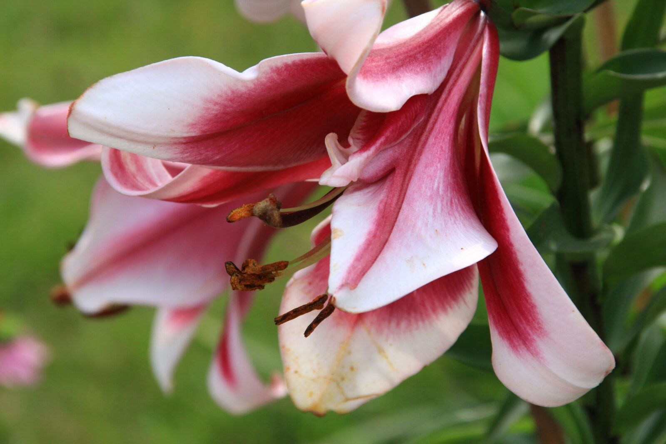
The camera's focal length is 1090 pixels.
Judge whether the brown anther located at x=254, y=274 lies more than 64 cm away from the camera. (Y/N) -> N
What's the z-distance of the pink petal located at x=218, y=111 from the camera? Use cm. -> 35.1
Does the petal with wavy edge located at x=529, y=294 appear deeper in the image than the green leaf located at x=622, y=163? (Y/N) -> N
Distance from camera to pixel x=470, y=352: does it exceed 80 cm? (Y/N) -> N
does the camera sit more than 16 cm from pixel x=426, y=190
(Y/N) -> Y
